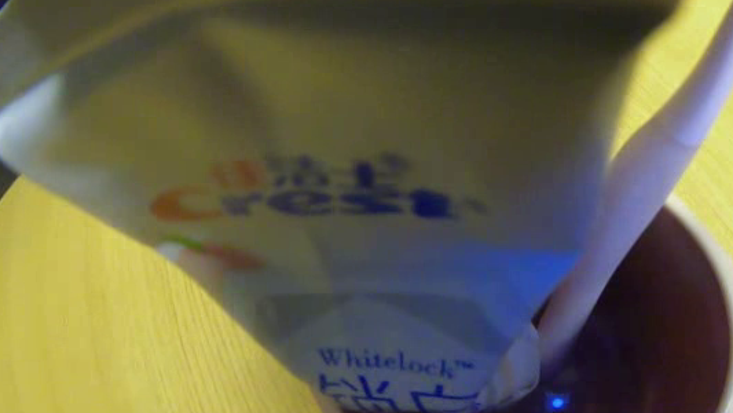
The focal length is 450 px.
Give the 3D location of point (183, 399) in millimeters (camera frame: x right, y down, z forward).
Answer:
(-105, 102, 197)

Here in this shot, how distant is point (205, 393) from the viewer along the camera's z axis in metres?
0.194

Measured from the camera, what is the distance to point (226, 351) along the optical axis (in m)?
0.200

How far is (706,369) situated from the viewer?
5.8 centimetres

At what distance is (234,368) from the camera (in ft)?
0.639

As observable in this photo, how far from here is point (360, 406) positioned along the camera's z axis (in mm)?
63

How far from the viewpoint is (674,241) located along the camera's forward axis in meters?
0.068

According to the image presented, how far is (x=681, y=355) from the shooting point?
0.068 meters

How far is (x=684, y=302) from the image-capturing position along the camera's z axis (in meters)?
0.068

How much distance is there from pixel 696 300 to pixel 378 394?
6.2 centimetres

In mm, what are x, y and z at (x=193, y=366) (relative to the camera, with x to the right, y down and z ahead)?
(-96, 84, 203)

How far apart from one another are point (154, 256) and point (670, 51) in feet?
1.083

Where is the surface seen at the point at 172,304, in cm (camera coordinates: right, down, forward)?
(-11.2, 5.3, 22.4)

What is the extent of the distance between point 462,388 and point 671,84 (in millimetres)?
225

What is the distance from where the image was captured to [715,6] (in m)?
0.211
